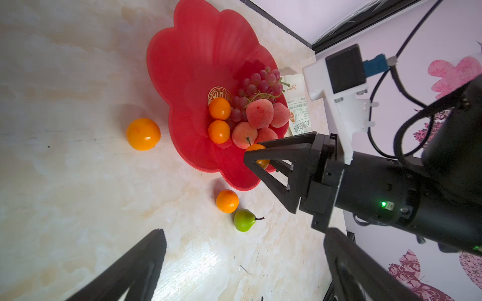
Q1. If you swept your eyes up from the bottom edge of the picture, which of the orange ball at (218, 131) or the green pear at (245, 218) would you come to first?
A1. the green pear

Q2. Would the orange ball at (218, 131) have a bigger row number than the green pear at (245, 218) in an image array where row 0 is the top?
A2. no

